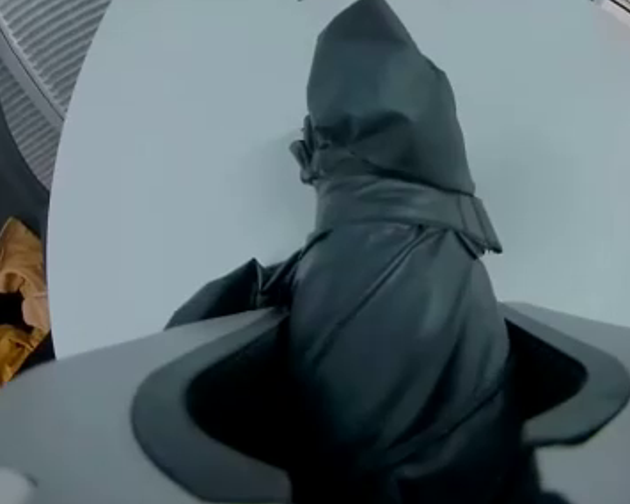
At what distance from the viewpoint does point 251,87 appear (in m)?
0.179

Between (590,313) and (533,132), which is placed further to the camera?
(533,132)

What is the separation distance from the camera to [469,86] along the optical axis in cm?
16.2

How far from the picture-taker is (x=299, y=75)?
180mm

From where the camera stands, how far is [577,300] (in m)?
0.115

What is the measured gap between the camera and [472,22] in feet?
0.637

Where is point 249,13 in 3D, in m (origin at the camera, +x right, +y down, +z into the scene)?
(-0.089, -0.248, 0.223)

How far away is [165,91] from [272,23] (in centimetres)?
12.5

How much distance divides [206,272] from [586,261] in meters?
0.226

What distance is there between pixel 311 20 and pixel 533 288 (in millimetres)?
300

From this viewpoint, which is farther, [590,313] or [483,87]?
[483,87]

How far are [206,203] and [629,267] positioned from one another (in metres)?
0.283

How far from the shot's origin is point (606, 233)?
0.119 meters

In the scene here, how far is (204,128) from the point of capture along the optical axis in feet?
0.561

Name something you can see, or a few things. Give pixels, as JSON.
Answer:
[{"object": "black folded umbrella", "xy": [382, 190]}]

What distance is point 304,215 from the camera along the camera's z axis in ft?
0.485

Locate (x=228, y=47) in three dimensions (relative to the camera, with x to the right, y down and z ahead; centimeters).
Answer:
(-9.0, -17.7, 20.1)
